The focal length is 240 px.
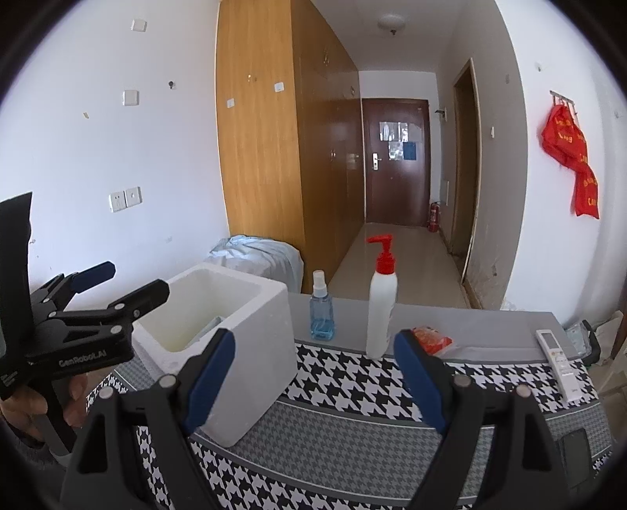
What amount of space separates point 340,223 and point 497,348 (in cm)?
206.1

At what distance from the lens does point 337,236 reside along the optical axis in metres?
2.207

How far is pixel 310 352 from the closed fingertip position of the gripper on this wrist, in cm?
28.5

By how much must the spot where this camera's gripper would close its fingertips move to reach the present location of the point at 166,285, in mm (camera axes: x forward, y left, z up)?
(23, 109, 23)

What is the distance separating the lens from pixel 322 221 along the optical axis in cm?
177.6

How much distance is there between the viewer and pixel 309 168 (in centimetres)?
143.3

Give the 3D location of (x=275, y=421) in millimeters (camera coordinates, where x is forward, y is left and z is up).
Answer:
(270, 52, -207)

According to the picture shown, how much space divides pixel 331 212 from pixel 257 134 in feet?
3.040

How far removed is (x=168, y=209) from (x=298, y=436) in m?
1.274

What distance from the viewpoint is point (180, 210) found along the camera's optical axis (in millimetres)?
1197

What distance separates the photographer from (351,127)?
97.02 inches

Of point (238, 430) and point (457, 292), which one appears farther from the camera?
point (457, 292)

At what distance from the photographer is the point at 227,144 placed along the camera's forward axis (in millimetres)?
1364

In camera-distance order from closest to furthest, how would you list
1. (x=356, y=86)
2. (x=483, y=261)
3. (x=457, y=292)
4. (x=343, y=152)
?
(x=483, y=261) → (x=457, y=292) → (x=343, y=152) → (x=356, y=86)

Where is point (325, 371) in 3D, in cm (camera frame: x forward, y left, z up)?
(35.1, -1.9, -16.4)

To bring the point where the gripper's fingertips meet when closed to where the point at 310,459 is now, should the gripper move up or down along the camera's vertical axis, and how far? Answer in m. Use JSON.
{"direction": "down", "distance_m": 0.192}

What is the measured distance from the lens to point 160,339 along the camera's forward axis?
0.910 feet

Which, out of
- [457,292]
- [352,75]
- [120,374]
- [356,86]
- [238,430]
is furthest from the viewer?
[356,86]

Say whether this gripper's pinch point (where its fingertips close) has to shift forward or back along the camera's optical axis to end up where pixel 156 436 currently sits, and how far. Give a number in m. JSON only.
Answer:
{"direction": "back", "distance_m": 0.085}

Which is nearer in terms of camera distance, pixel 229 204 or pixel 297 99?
pixel 297 99

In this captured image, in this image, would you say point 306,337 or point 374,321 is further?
point 306,337

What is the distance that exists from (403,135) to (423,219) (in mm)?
1345

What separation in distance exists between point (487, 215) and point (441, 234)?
5.801ft

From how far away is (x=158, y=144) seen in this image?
94.8cm

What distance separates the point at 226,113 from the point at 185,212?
2.325 feet

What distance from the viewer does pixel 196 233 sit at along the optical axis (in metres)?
1.353

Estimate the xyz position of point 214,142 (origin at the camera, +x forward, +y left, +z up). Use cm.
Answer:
(134.8, 65.9, 82.7)
